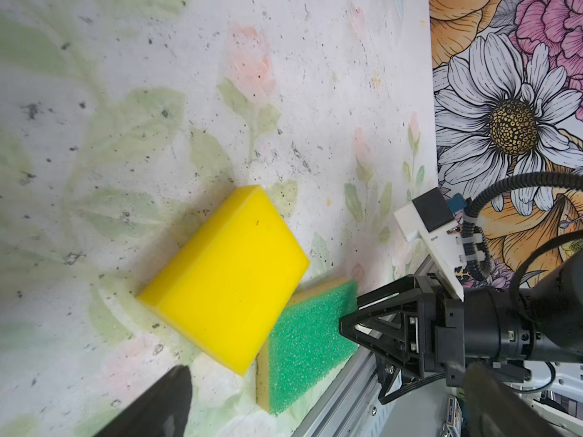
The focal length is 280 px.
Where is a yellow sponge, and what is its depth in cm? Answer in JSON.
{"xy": [221, 305], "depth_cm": 15.4}
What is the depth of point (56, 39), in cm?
11.8
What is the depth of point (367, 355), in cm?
34.7
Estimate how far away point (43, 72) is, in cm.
11.5
